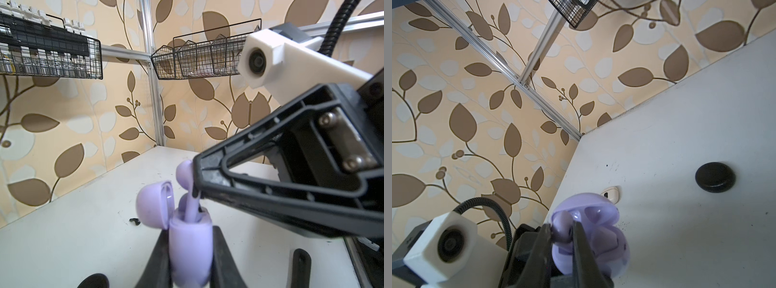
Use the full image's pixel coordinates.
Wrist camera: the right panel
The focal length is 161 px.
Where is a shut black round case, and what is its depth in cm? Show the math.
Position in the image: (715, 180)
Edges: (715, 161), (715, 192)
Apparent size = 192 − 161 = 31 px
Real size ≈ 4.8 cm
Depth = focal length × real size / apparent size = 161 × 4.8 / 31 = 24.9 cm
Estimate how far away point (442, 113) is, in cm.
62.8
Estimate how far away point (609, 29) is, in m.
0.513
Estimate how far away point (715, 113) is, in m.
0.342
